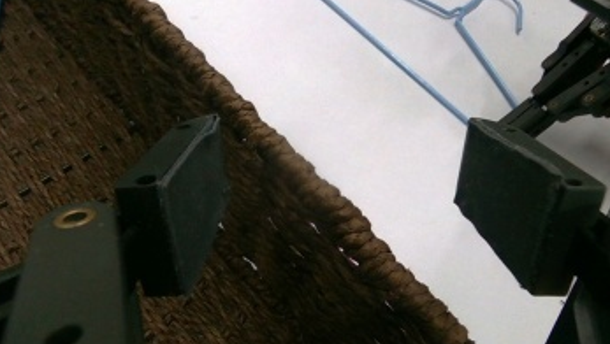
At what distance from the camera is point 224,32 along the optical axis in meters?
0.302

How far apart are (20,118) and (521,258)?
26.2cm

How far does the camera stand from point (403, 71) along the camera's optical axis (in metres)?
0.325

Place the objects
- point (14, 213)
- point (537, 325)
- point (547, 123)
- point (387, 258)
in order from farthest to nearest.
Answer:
point (547, 123)
point (537, 325)
point (14, 213)
point (387, 258)

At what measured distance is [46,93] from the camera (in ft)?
0.784

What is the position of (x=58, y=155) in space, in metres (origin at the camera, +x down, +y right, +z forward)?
(-0.009, -0.139, 0.221)

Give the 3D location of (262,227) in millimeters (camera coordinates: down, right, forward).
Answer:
(23, -17, 157)

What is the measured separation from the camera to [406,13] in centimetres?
36.7

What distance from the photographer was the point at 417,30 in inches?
14.06

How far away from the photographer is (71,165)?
220mm

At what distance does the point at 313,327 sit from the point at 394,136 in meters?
0.162

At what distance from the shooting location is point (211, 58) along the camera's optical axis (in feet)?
0.938

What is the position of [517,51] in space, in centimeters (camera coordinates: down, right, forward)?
(-12.2, 21.5, 37.7)

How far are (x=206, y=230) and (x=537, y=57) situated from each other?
408 mm

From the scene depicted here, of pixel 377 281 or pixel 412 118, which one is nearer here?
pixel 377 281

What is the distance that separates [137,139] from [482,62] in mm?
307

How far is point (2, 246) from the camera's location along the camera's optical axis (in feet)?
0.629

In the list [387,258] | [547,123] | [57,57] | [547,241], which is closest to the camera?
[547,241]

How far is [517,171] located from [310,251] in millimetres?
72

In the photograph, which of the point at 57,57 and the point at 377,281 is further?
the point at 57,57

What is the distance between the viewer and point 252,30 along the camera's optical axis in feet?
1.015

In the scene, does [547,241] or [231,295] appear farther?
[231,295]

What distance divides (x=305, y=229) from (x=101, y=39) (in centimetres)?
14.5
